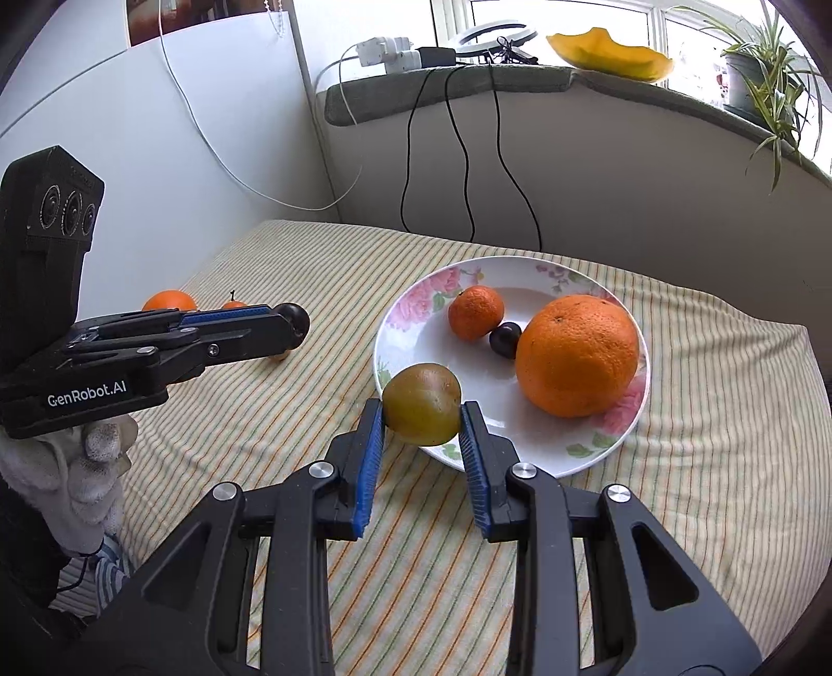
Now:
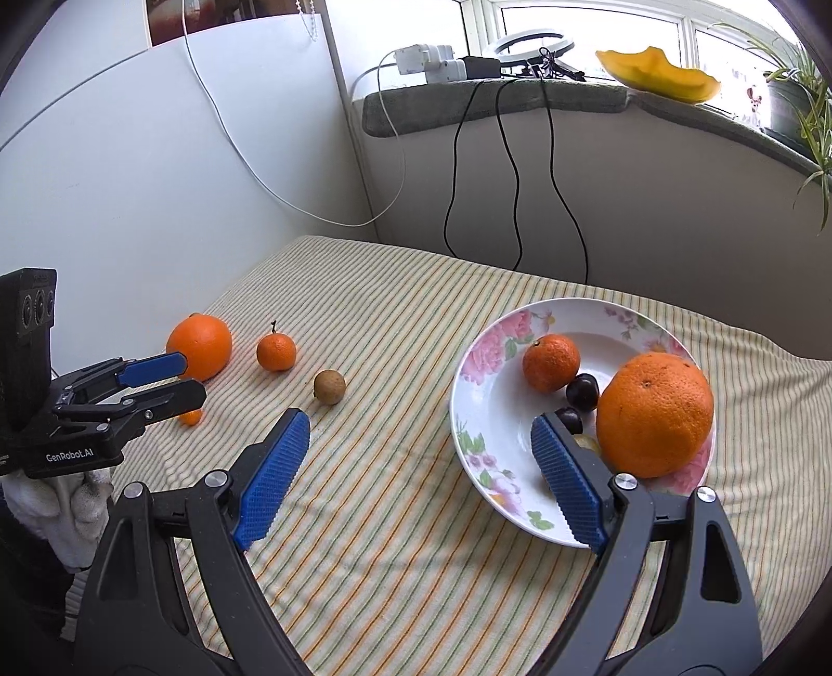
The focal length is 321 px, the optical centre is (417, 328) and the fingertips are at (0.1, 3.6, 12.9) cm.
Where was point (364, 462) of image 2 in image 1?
[303, 408]
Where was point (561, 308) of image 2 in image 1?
[491, 265]
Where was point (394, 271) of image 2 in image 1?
[346, 245]
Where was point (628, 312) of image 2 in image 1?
[559, 268]
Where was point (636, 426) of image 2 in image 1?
[547, 357]
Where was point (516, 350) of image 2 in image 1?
[444, 303]
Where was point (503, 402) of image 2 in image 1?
[430, 348]
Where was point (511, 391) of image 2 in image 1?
[438, 339]
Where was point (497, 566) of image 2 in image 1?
[419, 503]
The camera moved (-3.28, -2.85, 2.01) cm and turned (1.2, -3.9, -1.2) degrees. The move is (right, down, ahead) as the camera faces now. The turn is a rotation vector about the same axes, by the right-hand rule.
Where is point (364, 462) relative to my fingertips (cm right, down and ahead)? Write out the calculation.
Same point in image 1: (303, 408)
Lens distortion: too large to triangulate
Estimated depth ≈ 19.6 cm
Right of the camera ≈ -3.5 cm
Down from the camera ≈ 8.9 cm
From the fingertips = (right, down, depth) − fingertips = (-3.5, 8.9, 19.6) − (0.1, 3.6, 12.9) = (-3.6, 5.3, 6.7) cm
Between the fingers? no
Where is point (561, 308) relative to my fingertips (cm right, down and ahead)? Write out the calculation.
Same point in image 1: (491, 265)
Lens distortion: too large to triangulate
Estimated depth ≈ 22.5 cm
Right of the camera ≈ 10.9 cm
Down from the camera ≈ -1.5 cm
From the fingertips = (right, down, depth) − fingertips = (10.9, -1.5, 22.5) − (0.1, 3.6, 12.9) = (10.8, -5.1, 9.6) cm
Between the fingers? no
